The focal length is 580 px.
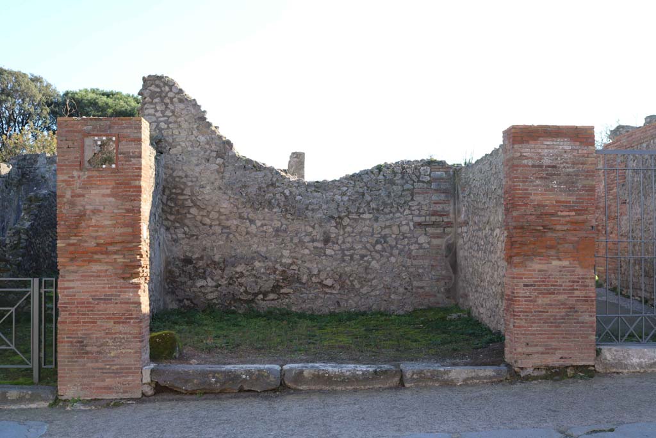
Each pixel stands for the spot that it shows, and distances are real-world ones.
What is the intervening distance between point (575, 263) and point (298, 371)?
121 inches

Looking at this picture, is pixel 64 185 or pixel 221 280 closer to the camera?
pixel 64 185

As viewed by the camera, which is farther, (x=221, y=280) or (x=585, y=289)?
(x=221, y=280)

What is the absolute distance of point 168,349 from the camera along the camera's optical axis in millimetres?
6457

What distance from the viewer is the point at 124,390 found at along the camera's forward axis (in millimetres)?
5691

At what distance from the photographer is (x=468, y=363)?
6316 millimetres

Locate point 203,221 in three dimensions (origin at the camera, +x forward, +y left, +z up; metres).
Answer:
(9.95, 2.15, -0.04)

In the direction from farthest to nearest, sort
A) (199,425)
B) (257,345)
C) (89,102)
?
(89,102) → (257,345) → (199,425)

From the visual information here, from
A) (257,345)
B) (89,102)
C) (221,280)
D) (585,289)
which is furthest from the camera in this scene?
(89,102)

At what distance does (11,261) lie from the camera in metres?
8.91

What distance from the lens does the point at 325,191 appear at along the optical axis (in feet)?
33.2

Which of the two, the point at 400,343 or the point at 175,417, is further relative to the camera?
the point at 400,343

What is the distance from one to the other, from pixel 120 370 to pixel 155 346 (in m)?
0.77

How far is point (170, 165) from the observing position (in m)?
9.97

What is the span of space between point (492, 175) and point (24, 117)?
30582 millimetres

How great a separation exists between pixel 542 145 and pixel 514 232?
964mm

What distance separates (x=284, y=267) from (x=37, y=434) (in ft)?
17.9

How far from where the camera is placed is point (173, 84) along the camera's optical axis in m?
9.93

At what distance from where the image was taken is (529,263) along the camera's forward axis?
5.96 metres

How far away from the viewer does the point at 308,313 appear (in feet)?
32.4

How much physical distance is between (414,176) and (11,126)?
28591 millimetres

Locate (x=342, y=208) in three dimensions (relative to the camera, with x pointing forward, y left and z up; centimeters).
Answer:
(1004, -25, 18)

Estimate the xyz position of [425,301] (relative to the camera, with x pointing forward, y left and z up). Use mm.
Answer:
(10016, -1685, -1435)
